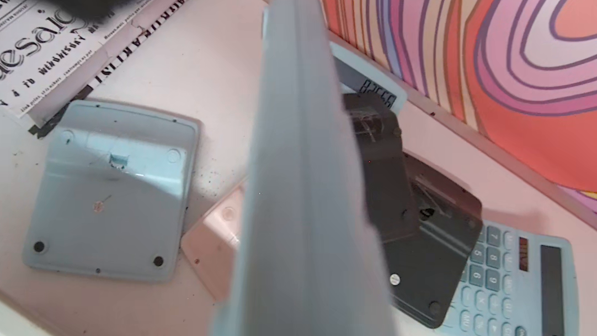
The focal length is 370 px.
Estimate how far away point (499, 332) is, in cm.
36.0
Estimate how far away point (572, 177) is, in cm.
46.9
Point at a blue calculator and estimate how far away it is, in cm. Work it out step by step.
Location: (515, 306)
Opposite edges: (461, 278), (577, 306)
Size in pixels = √((577 − 461)² + (306 − 278)²) = 119 px
True size ≈ 11.5 cm
Depth = focal length × true size ÷ size in pixels = 370 × 11.5 ÷ 119 = 35.8 cm
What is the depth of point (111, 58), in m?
0.361
